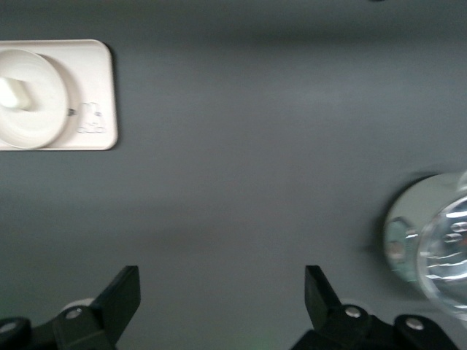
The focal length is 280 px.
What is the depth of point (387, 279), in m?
0.616
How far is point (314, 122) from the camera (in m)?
0.562
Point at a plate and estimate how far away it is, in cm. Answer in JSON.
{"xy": [30, 129], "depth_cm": 59.5}
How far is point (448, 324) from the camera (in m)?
0.629
